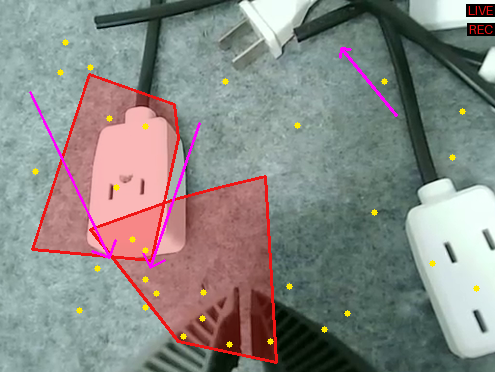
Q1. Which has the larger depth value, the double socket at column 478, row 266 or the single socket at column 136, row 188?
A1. single socket

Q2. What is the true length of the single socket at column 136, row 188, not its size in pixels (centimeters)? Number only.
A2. 5.8

